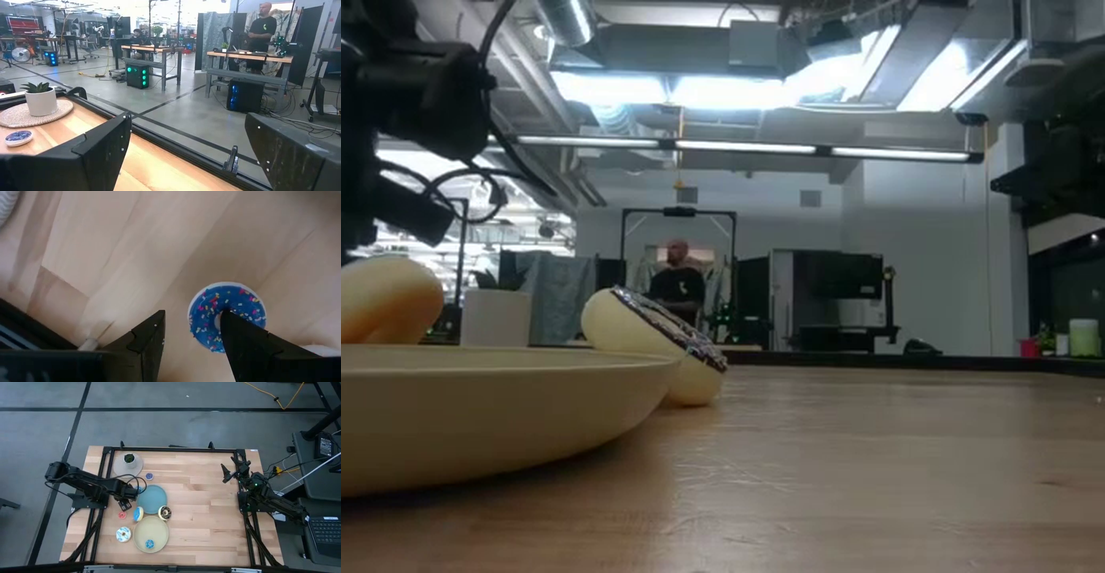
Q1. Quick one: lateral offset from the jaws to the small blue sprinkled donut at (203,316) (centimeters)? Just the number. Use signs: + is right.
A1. 1.0

